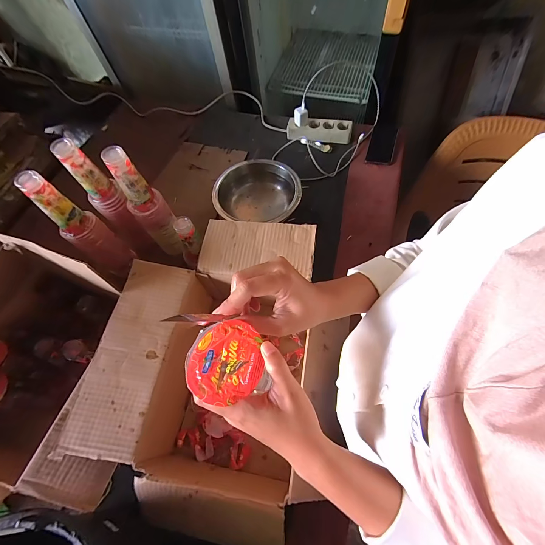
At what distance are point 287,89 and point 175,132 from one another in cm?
46.8

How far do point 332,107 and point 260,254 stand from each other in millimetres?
862

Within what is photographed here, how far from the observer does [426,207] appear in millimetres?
1032

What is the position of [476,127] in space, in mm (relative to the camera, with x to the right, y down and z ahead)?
(648, -454, 882)

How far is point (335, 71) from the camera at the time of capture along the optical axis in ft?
3.631

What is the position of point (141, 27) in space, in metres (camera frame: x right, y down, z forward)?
(-0.446, -0.828, 0.997)

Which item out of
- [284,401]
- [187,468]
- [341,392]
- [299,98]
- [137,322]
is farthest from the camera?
[299,98]

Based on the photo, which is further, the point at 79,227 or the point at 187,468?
the point at 79,227

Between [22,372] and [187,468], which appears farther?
[22,372]

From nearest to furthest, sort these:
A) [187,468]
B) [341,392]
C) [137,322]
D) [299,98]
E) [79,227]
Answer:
1. [341,392]
2. [187,468]
3. [137,322]
4. [79,227]
5. [299,98]

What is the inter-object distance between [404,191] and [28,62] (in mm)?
2162

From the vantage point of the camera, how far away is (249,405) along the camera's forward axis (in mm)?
225

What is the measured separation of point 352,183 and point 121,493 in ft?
2.909

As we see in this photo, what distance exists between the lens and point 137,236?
721mm

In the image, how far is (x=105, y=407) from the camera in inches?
16.89

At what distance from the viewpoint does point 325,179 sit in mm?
803

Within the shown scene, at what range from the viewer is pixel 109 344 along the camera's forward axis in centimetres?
47.0

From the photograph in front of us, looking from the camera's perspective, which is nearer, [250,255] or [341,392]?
[341,392]

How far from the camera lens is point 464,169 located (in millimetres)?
944

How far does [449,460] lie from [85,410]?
19.43 inches

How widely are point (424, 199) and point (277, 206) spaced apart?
61.3cm

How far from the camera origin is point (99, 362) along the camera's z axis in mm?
456

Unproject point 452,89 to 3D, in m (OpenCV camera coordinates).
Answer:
(0.783, -0.789, 1.224)
